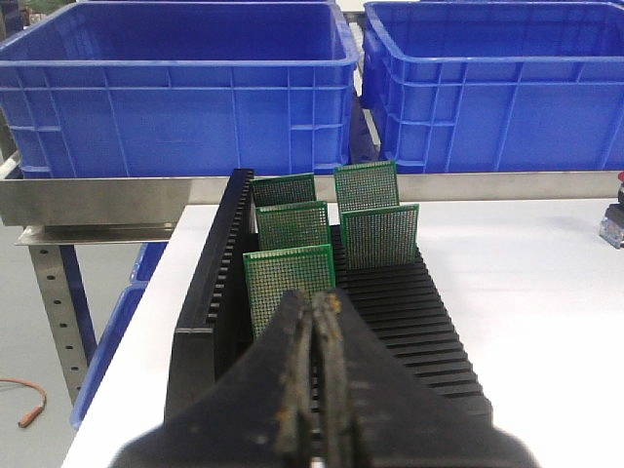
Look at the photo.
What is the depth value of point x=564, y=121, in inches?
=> 22.7 inches.
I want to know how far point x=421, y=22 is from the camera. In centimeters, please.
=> 80.2 centimeters.
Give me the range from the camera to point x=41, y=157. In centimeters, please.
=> 58.3 centimeters.
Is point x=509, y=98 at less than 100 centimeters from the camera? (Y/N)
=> Y.
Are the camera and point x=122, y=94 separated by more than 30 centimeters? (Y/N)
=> Y.
